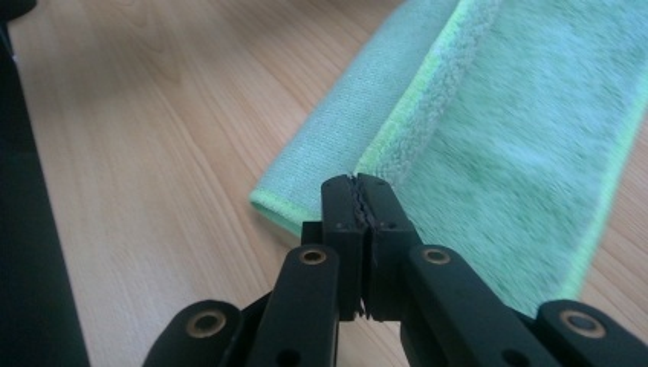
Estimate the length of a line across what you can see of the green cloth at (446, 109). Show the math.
True span ≈ 15.7 cm
Endpoints: (344, 74), (620, 169)
Span in pixels = √((620 − 344)² + (169 − 74)²) = 292 px
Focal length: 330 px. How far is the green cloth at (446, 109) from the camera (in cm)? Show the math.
Depth = focal length × true span / span in pixels = 330 × 15.7 / 292 = 17.7 cm
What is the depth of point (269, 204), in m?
0.167
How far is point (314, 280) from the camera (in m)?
0.064
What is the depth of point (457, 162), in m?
0.177
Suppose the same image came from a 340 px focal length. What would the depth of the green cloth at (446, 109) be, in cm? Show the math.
Depth = focal length × true span / span in pixels = 340 × 15.7 / 292 = 18.3 cm
